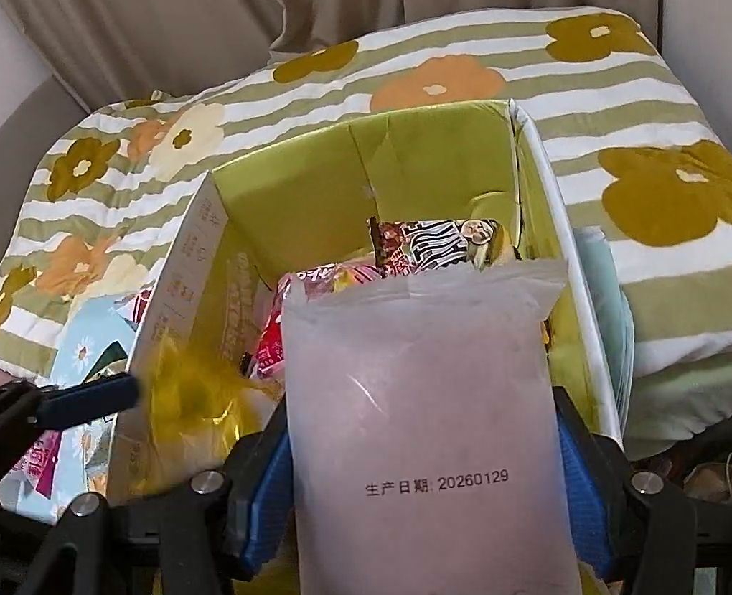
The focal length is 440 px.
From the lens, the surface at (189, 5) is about 118.4 cm away.
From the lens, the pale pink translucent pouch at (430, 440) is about 8.8 cm away.
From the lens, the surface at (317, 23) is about 120.4 cm away.
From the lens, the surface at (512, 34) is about 88.1 cm away.
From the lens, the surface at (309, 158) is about 32.9 cm away.
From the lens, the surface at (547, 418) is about 8.6 cm away.
